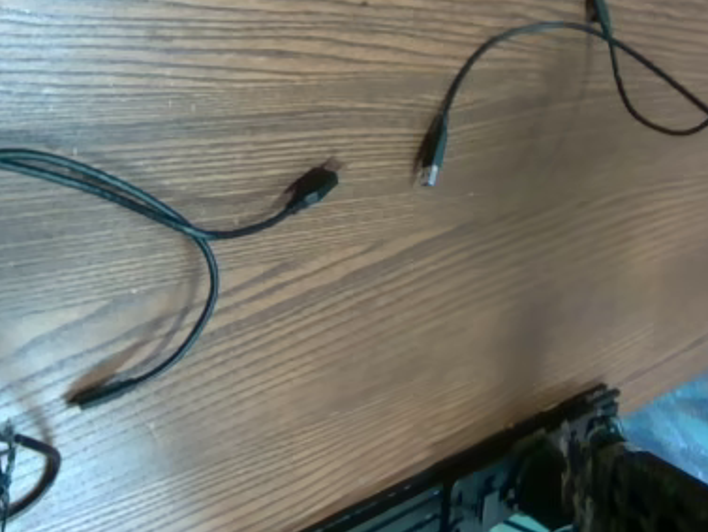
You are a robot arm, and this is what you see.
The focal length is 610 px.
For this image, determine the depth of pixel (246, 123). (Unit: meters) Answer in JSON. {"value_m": 0.332}
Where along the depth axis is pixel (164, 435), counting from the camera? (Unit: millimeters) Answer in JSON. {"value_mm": 352}
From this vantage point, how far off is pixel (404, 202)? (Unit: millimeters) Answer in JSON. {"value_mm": 422}
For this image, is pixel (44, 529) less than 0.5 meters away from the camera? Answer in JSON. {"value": true}
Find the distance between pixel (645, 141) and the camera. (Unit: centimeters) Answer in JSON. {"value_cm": 59.0}
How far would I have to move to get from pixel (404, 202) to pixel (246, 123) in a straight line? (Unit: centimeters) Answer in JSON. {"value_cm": 13.5}
